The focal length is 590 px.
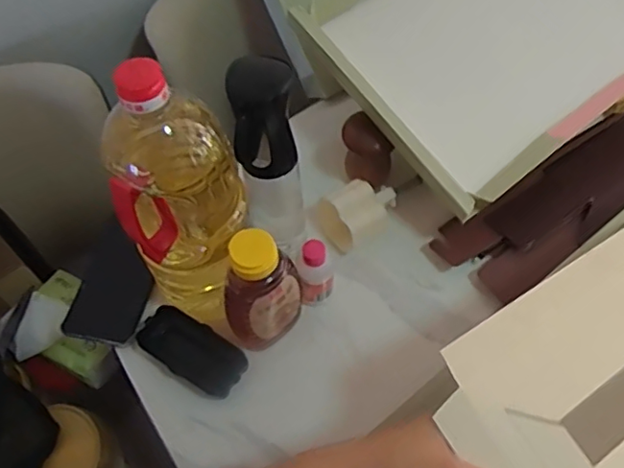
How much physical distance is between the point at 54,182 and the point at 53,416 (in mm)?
319

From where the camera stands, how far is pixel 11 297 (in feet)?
2.43

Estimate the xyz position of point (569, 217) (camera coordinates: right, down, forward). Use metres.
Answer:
(0.272, -0.018, 0.619)

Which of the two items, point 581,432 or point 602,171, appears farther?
point 602,171

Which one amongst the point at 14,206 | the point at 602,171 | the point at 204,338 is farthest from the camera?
the point at 14,206

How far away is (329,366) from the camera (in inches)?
22.96

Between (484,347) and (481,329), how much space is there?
15 millimetres

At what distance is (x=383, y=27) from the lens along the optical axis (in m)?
0.72

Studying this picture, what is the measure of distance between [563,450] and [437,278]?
0.26 meters

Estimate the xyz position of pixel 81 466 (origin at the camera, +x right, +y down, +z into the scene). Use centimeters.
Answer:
(-25.6, 25.8, 64.9)

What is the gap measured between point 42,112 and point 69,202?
0.13 metres

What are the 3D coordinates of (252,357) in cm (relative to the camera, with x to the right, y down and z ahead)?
(-6.0, 12.4, 59.1)

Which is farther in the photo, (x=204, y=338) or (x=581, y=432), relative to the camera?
(x=204, y=338)

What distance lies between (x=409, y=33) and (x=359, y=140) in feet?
0.61

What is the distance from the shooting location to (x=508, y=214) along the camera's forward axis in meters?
0.64

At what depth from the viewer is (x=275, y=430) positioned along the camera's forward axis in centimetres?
56.2

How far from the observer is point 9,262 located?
2.331ft

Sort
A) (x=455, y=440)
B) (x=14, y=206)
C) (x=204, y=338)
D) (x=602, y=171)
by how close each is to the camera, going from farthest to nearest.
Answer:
(x=14, y=206) > (x=602, y=171) > (x=204, y=338) > (x=455, y=440)

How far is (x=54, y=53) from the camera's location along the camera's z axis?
789 millimetres

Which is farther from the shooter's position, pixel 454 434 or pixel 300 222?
pixel 300 222

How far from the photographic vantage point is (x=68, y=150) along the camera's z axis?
80.3 cm

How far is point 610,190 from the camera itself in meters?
0.63

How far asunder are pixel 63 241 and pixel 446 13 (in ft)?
2.02
